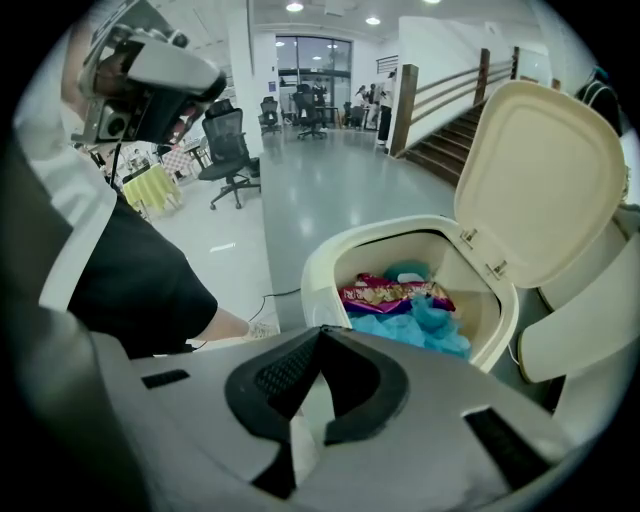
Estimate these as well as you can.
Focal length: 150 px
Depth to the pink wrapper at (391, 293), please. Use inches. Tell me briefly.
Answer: The estimated depth of the pink wrapper at (391, 293) from the camera is 9.9 inches.
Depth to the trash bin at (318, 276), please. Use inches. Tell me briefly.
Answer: The estimated depth of the trash bin at (318, 276) from the camera is 5.7 inches.
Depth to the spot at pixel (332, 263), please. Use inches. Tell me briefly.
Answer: The estimated depth of the spot at pixel (332, 263) from the camera is 6.1 inches.
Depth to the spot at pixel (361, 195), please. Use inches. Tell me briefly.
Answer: The estimated depth of the spot at pixel (361, 195) from the camera is 43.8 inches.
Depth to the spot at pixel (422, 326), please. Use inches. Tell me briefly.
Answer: The estimated depth of the spot at pixel (422, 326) from the camera is 8.0 inches.
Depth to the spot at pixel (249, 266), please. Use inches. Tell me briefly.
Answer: The estimated depth of the spot at pixel (249, 266) from the camera is 41.4 inches.
